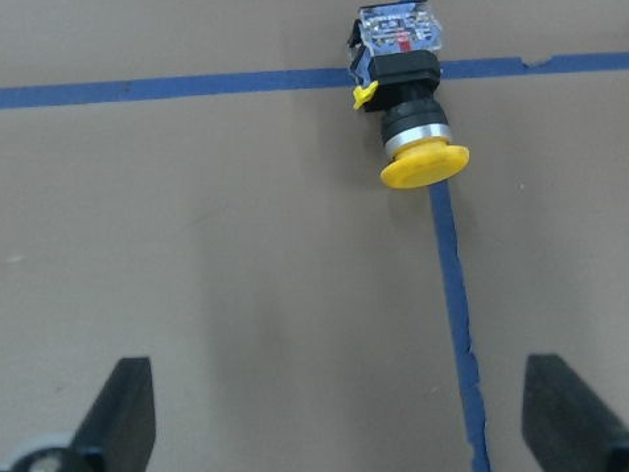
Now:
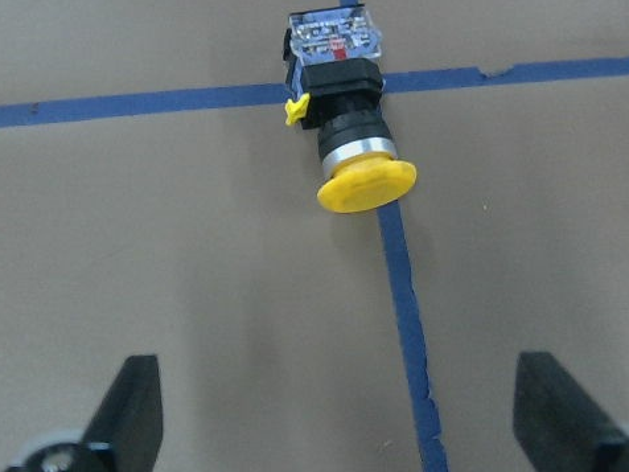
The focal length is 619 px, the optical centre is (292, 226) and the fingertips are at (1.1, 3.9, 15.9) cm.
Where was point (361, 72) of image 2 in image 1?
[423, 63]
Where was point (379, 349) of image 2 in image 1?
[429, 310]
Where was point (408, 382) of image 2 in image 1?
[453, 338]
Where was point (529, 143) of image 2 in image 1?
[562, 129]
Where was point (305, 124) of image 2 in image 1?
[368, 108]
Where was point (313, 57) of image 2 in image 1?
[382, 48]
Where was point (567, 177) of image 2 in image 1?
[595, 161]
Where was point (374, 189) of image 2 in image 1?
[432, 170]
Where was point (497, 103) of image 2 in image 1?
[536, 91]
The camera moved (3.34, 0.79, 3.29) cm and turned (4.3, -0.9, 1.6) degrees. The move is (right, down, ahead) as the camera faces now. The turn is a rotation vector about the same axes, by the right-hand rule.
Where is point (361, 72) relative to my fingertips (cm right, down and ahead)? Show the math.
Same point in image 1: (423, 63)
Lens distortion: small
Without the rotation = (423, 63) rotated by (-4.3, 0.9, -1.6) degrees = (427, 108)
Shift in x = 427 - 361 = 66 px
Pixels from centre = 427 - 292 = 135 px
Depth = (focal length × move right - pixels from centre × move ahead) / shift = (619 × 3.34 - 135 × 3.29) / 66 = (2067.46 - 444.15) / 66 = 1623.31 / 66 = 24.6 cm
Right of the camera = (x - centre x) × depth / focal length = (361 - 292) × 24.6 / 619 = 2.7 cm
Down from the camera = (y - centre y) × depth / focal length = (72 - 226) × 24.6 / 619 = -6.1 cm
Offset = (right, down, depth) - fingertips = (2.7, -6.1, 24.6) - (1.1, 3.9, 15.9) = (1.6, -10.0, 8.7) cm
Between the fingers? no
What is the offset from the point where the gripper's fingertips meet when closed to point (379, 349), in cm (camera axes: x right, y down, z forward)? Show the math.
Same point in image 1: (429, 310)
Lens distortion: small
Without the rotation = (429, 310) rotated by (-4.3, 0.9, -1.6) degrees = (444, 354)
Shift in x = 444 - 379 = 65 px
Pixels from centre = 444 - 292 = 152 px
Depth = (focal length × move right - pixels from centre × move ahead) / shift = (619 × 3.34 - 152 × 3.29) / 65 = (2067.46 - 500.08) / 65 = 1567.38 / 65 = 24.1 cm
Right of the camera = (x - centre x) × depth / focal length = (379 - 292) × 24.1 / 619 = 3.4 cm
Down from the camera = (y - centre y) × depth / focal length = (349 - 226) × 24.1 / 619 = 4.8 cm
Offset = (right, down, depth) - fingertips = (3.4, 4.8, 24.1) - (1.1, 3.9, 15.9) = (2.3, 0.9, 8.2) cm
Between the fingers? no
